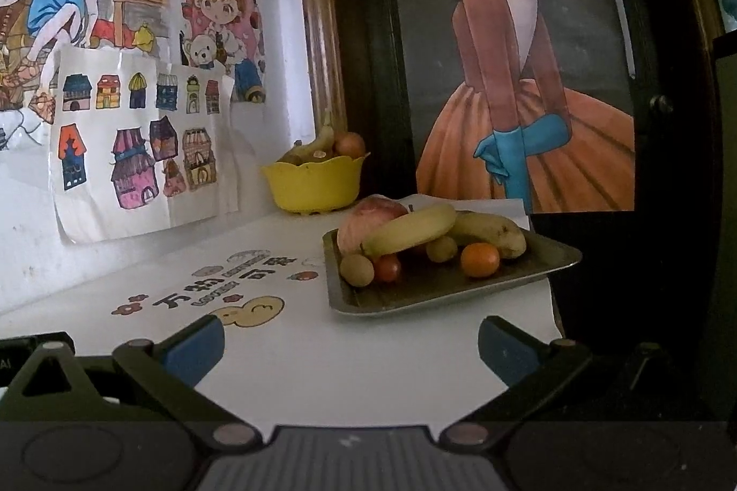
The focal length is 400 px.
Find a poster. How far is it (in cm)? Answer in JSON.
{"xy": [140, 142], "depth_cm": 50.6}
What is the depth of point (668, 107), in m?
0.729
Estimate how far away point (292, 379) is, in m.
0.214
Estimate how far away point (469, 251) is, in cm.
32.3
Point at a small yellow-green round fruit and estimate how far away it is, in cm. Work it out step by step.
Pixel: (357, 271)
Edge pixels: (339, 270), (374, 270)
Size in pixels = 374 - 339 = 35 px
Physical size: about 3.1 cm
Distance = focal length * physical size / size in pixels = 400 * 3.1 / 35 = 35.4 cm
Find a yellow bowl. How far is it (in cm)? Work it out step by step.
Pixel: (325, 186)
Edge pixels: (270, 190), (359, 182)
Size in pixels = sqrt((359 - 270)^2 + (190 - 182)^2) = 89 px
Physical size: about 17.0 cm
Distance = focal length * physical size / size in pixels = 400 * 17.0 / 89 = 76.4 cm
